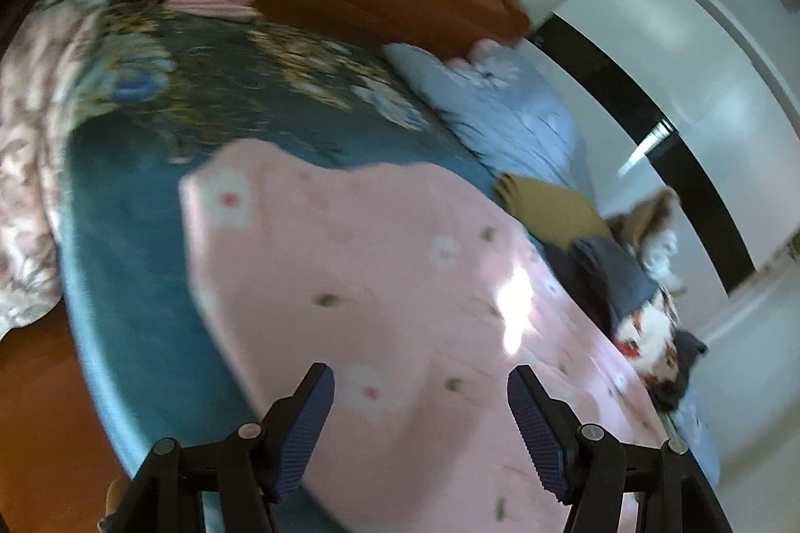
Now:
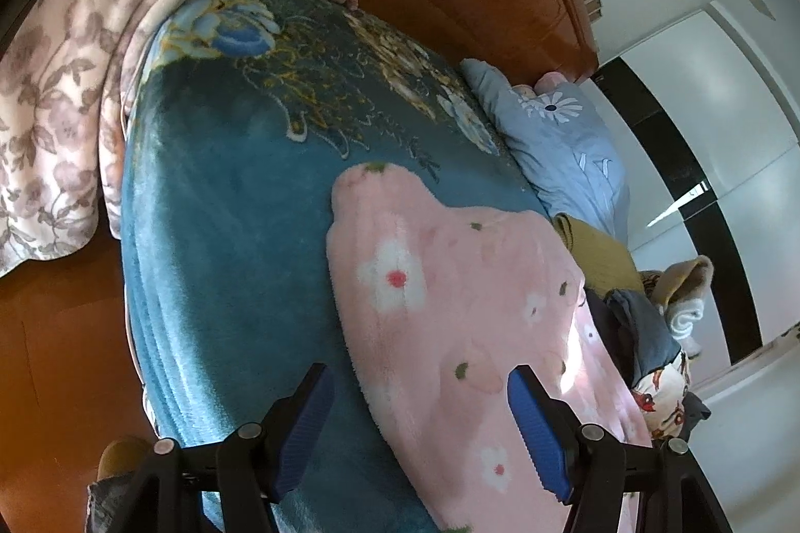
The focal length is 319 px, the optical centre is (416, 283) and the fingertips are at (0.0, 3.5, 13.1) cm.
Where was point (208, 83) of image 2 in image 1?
[103, 135]
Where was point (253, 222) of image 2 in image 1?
[140, 240]
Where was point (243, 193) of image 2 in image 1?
[132, 219]
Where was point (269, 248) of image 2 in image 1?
[153, 259]
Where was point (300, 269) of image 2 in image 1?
[178, 270]
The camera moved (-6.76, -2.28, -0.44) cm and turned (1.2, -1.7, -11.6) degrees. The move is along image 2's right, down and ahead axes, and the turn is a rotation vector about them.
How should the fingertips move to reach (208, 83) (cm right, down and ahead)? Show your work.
Match in image 1: (103, 135)
Lens distortion: too large to triangulate
Depth by eye ≈ 14.3 cm
Right of the camera ≈ -13.6 cm
Down from the camera ≈ -13.1 cm
Offset = (right, down, depth) - fingertips = (-13.6, -13.1, 14.3) - (0.0, 3.5, 13.1) = (-13.6, -16.6, 1.2) cm
Would the fingertips close on that exact spot? no
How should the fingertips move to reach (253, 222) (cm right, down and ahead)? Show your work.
Match in image 1: (140, 240)
Lens distortion: too large to triangulate
Depth by eye ≈ 13.9 cm
Right of the camera ≈ -8.0 cm
Down from the camera ≈ -3.0 cm
Offset = (right, down, depth) - fingertips = (-8.0, -3.0, 13.9) - (0.0, 3.5, 13.1) = (-8.0, -6.5, 0.8) cm
Would the fingertips close on that exact spot? no
